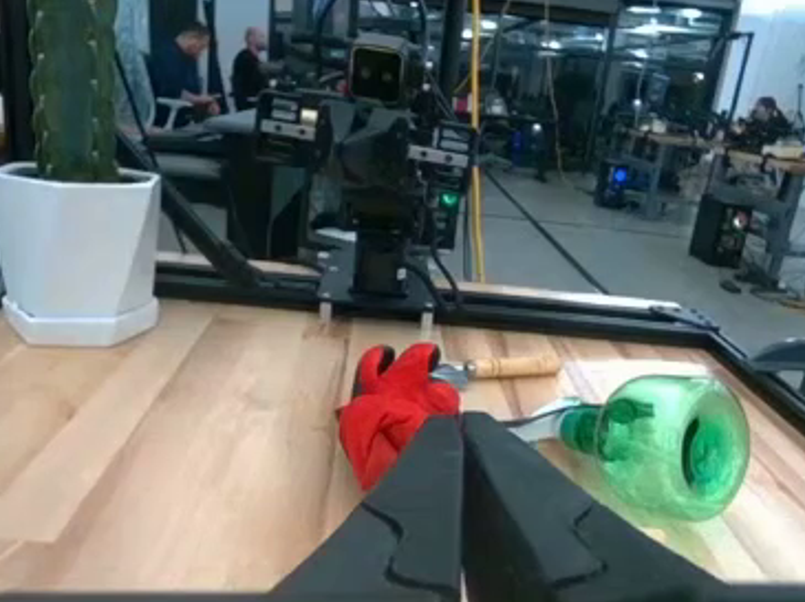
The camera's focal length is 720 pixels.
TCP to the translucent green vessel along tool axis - 0.275 meters
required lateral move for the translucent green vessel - Right
